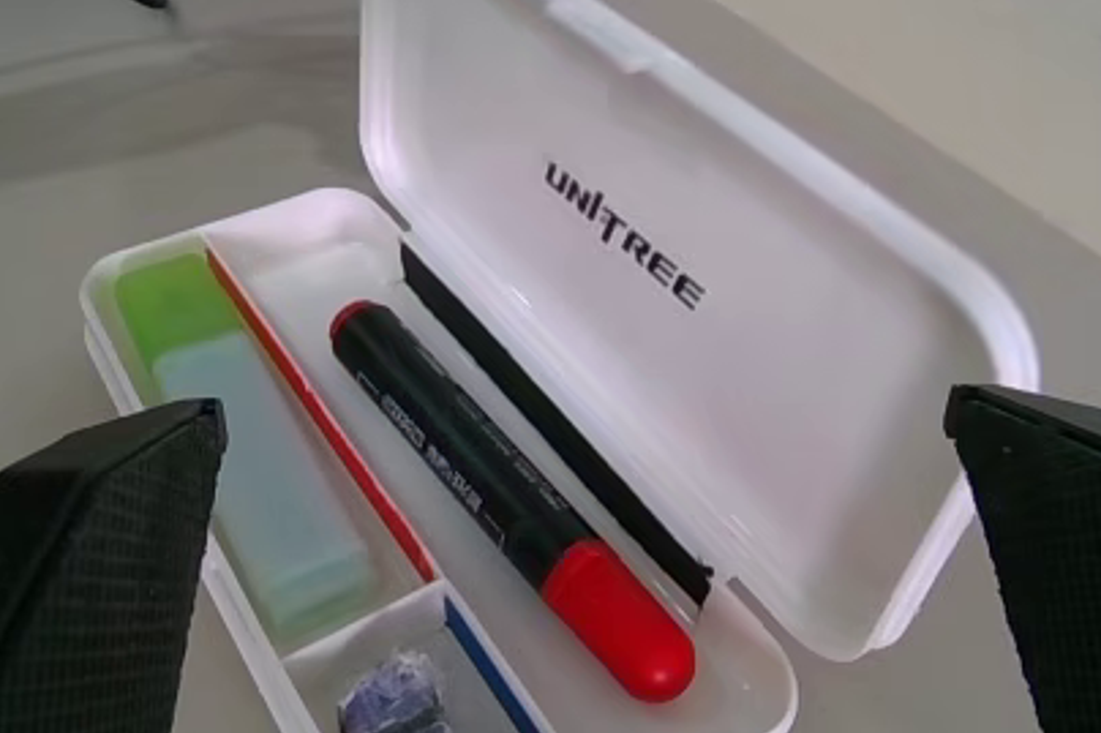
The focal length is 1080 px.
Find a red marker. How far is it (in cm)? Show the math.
Location: (494, 478)
Edges: (483, 527), (542, 475)
Size in pixels = sqrt((542 - 483)**2 + (527 - 475)**2) = 79 px
Actual size ~ 1.8 cm
Depth = focal length * actual size / size in pixels = 1080 * 1.8 / 79 = 24.6 cm
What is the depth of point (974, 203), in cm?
36.6
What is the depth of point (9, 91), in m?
0.391
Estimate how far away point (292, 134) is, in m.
0.375
